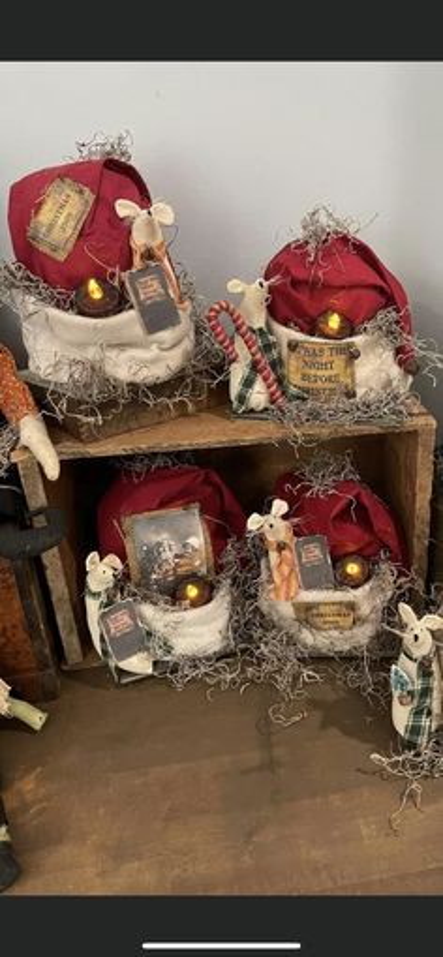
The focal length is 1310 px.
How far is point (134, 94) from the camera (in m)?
1.447
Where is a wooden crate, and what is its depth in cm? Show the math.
Pixel: (237, 470)
Edge pixels: (34, 507), (432, 443)
Span in the image = sqrt((432 - 34)^2 + (507 - 443)^2) = 403 px
True span ≈ 46.2 cm
Distance from the camera = focal length * true span / span in the image = 1310 * 46.2 / 403 = 150.2 cm
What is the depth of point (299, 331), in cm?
136.1
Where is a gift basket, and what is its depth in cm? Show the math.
Pixel: (320, 331)
Edge pixels: (310, 421), (331, 212)
Span in the image = sqrt((331 - 310)^2 + (421 - 212)^2) = 210 px
True span ≈ 21.9 cm
Distance from the camera = focal length * true span / span in the image = 1310 * 21.9 / 210 = 136.6 cm
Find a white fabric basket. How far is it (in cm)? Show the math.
Pixel: (104, 344)
Edge pixels: (23, 336), (190, 353)
Span in the image = sqrt((190 - 23)^2 + (353 - 336)^2) = 168 px
True span ≈ 17.2 cm
Distance from the camera = focal length * true span / span in the image = 1310 * 17.2 / 168 = 134.1 cm
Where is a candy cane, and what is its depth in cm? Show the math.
Pixel: (248, 344)
Edge pixels: (214, 303), (284, 404)
Span in the image = sqrt((284 - 214)^2 + (404 - 303)^2) = 123 px
True span ≈ 12.9 cm
Distance from the camera = focal length * true span / span in the image = 1310 * 12.9 / 123 = 137.4 cm
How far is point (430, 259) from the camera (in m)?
1.533
